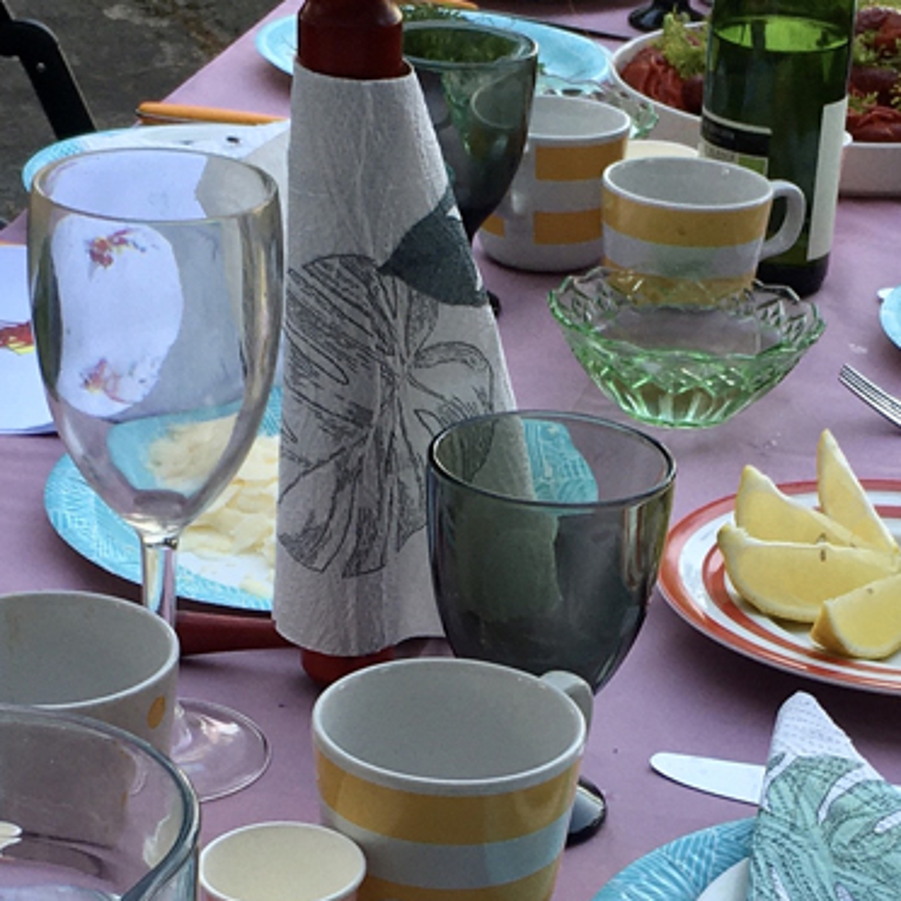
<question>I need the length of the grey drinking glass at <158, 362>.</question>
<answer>20.2 cm</answer>
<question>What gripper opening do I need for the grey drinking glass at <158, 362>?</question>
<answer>7.3 cm</answer>
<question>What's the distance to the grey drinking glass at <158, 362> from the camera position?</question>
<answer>104.3 cm</answer>
